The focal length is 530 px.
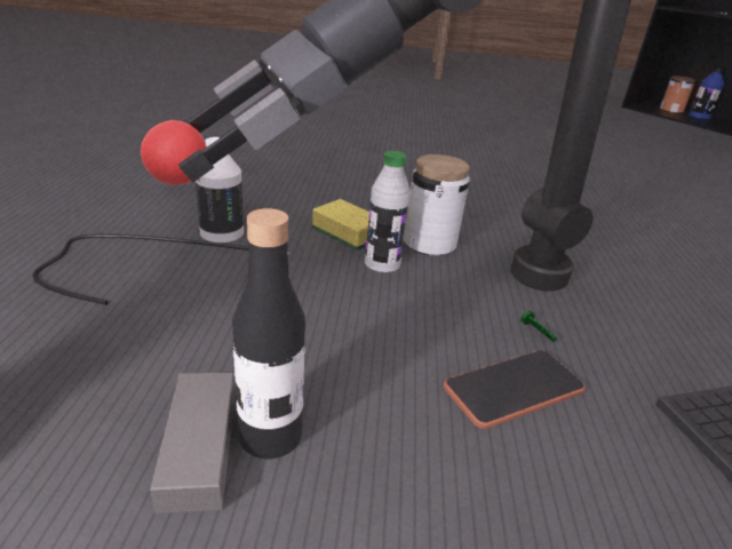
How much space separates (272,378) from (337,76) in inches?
10.58

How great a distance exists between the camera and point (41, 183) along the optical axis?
0.950m

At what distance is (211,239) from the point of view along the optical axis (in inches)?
32.30

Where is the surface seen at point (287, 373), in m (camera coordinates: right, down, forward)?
(-0.065, 0.082, 0.440)

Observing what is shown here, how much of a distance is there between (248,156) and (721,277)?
921mm

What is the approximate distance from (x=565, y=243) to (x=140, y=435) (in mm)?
583

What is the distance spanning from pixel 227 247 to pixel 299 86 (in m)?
0.400

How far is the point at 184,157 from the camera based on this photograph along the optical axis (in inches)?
18.62

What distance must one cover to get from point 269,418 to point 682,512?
1.237 ft

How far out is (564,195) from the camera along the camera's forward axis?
28.18 inches

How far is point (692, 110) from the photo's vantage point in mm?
1827

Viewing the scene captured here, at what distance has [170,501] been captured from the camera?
42.4cm

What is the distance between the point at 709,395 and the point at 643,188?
2.389 ft

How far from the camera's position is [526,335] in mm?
683

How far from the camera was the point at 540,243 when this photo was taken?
0.765 meters

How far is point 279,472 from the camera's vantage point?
475mm

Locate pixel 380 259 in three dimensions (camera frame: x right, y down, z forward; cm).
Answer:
(2.1, -2.3, 77.7)

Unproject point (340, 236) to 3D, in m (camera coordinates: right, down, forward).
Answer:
(-0.041, -0.062, 0.849)
